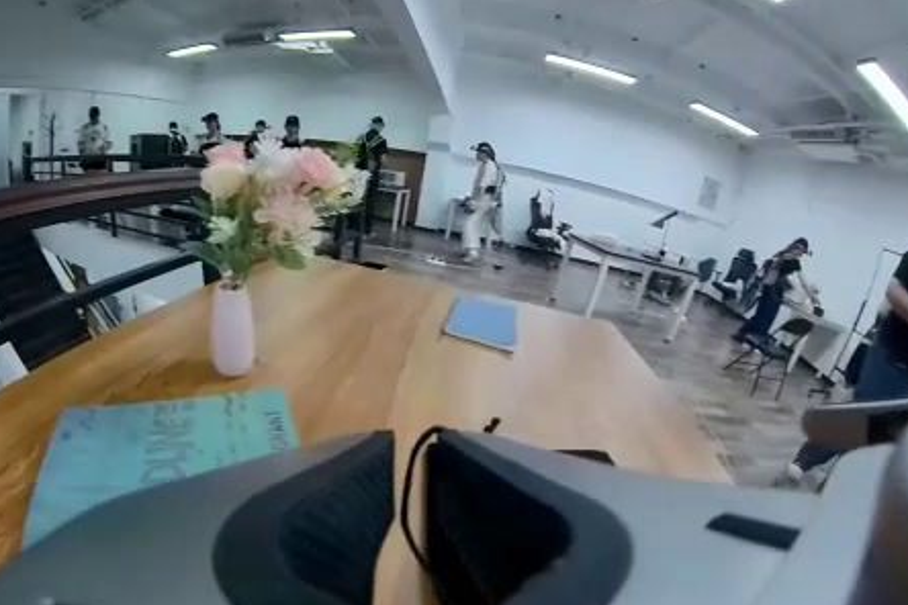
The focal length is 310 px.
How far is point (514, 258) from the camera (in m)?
4.458
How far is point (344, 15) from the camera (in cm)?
330.2
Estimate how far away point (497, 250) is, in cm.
475.3
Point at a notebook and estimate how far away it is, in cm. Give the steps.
Position in the image: (477, 319)
Endpoints: (450, 311), (517, 331)
Apparent size = √((517 - 450)² + (331 - 311)²) = 70 px
True size ≈ 15.0 cm
Distance = focal length × true size / apparent size = 310 × 15.0 / 70 = 66.4 cm
